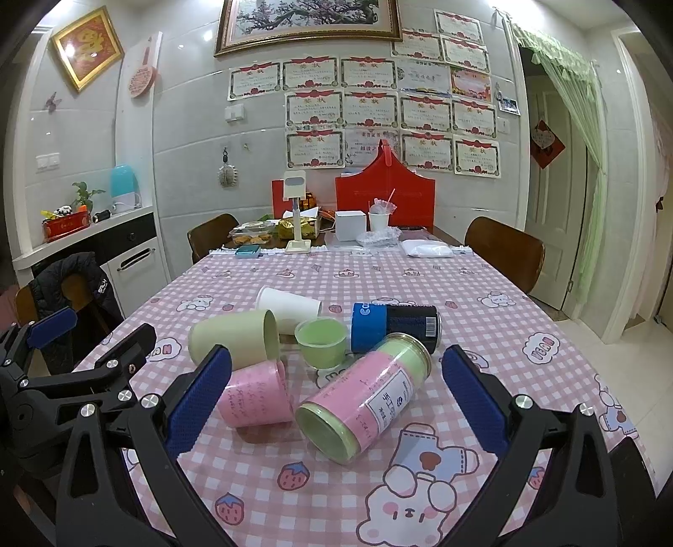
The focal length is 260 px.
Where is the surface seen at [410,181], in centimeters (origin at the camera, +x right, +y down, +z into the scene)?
(29.0, -35.9, 92.6)

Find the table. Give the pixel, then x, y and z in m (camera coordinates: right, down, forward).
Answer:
(484, 278), at (0.339, 0.008, 0.522)

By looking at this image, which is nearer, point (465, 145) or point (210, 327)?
point (210, 327)

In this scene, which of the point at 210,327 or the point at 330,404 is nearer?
the point at 330,404

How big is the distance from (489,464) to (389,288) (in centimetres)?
37.3

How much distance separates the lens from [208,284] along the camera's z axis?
20.87 inches

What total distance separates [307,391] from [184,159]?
52.55 inches

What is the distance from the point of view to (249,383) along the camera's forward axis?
20.7cm

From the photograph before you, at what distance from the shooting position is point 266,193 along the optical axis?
45.56 inches

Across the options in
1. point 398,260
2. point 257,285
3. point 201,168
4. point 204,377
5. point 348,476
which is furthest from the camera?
point 201,168

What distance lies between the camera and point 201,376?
0.082m

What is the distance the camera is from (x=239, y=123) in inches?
40.44

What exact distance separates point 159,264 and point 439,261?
1.424m

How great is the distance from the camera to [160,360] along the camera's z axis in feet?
0.952

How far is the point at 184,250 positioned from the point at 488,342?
1.462 m

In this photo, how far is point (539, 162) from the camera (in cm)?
141.8

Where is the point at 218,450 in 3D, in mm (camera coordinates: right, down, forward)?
(-109, 164, 182)

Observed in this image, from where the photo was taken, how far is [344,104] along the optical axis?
985mm
